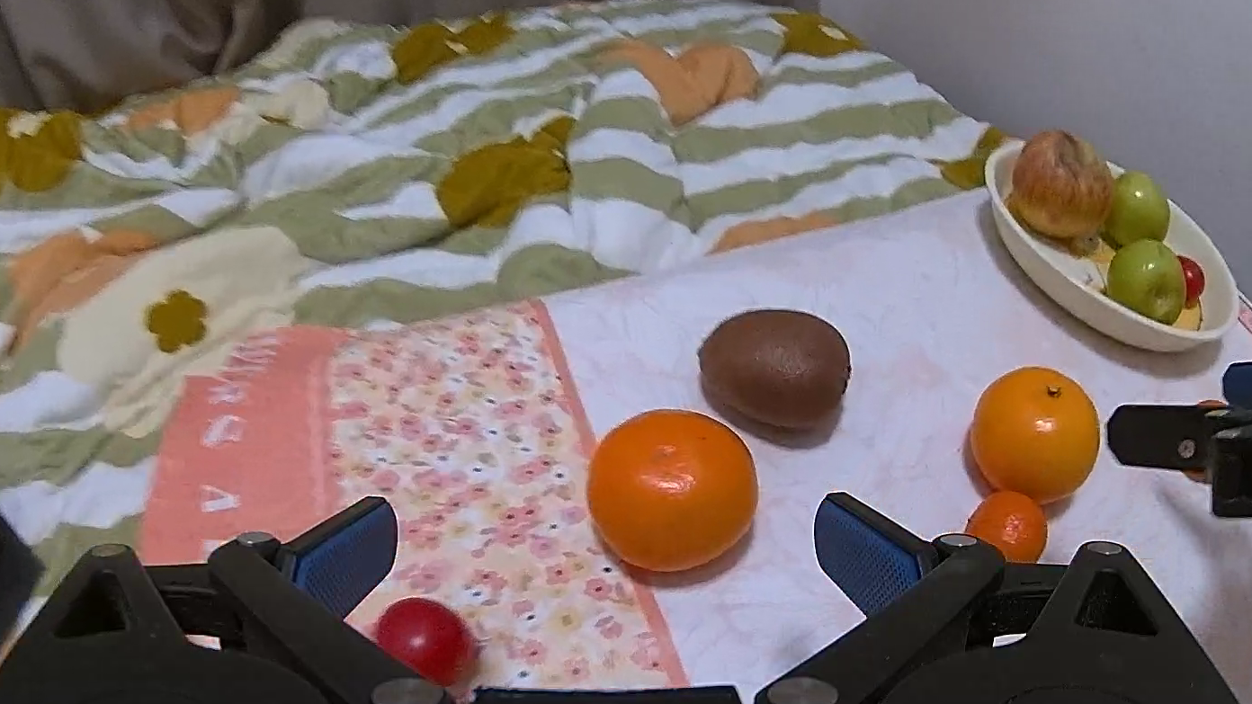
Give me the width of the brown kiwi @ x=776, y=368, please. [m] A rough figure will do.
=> Looks like 0.06 m.
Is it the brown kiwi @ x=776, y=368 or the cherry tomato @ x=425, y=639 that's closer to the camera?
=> The cherry tomato is closer.
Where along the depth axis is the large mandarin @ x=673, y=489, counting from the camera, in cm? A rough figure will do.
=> Close to 21 cm.
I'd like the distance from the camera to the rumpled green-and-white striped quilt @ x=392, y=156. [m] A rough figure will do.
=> Maybe 0.75 m.
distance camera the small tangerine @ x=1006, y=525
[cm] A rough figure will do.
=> It's 20 cm away.
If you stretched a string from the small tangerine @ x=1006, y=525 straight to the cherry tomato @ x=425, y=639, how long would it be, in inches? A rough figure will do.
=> Just about 8 in.
